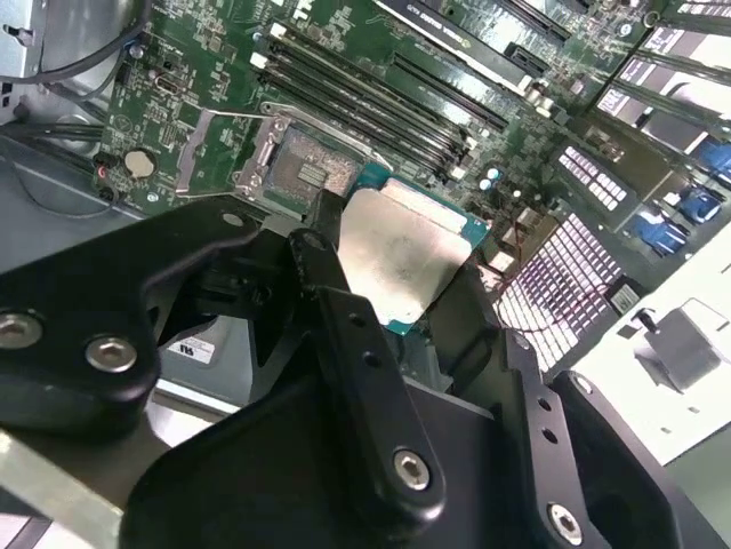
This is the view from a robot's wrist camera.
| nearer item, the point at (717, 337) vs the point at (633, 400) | The point at (717, 337). |
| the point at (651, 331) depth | 21 centimeters. |
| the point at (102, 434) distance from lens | 6 centimeters. |
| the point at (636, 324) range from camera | 21 centimeters. |
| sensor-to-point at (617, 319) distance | 22 centimeters. |
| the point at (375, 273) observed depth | 14 centimeters. |
